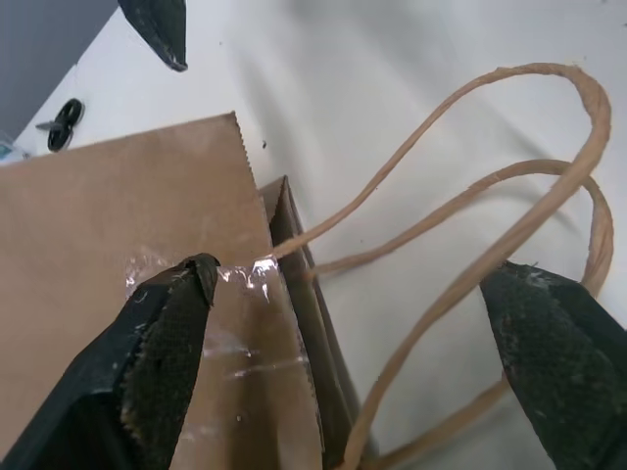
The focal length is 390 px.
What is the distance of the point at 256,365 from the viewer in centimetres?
10.6

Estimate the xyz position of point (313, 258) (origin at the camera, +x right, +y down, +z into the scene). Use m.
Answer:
(-0.001, 0.008, 0.161)

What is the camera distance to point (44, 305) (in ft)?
0.378

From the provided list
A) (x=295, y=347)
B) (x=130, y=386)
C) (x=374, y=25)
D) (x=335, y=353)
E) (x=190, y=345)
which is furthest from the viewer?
(x=374, y=25)

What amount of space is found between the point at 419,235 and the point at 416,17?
0.111 meters

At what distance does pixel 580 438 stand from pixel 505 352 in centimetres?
2.4

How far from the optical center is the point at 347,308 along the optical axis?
14.4 cm

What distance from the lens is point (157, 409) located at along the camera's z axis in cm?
6.6

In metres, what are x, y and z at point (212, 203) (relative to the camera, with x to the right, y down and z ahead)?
(-0.036, -0.012, 0.134)

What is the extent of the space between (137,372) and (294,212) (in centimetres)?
12.2

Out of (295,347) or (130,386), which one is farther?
(295,347)

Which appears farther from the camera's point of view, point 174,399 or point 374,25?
point 374,25

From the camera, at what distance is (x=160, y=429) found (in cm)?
6.6

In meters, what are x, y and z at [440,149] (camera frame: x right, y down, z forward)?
(0.047, -0.033, 0.144)

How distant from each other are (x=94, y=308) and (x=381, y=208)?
10.4cm

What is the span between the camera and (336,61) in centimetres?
20.0

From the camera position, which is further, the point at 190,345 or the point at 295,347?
the point at 295,347

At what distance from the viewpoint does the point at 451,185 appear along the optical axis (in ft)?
0.448

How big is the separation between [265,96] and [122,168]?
0.119m

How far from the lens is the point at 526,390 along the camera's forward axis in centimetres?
7.8

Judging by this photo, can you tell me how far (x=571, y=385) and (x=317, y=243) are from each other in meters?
0.109

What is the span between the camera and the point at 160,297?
7.3 centimetres

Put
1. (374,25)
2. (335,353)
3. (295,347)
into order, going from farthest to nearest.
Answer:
(374,25)
(335,353)
(295,347)
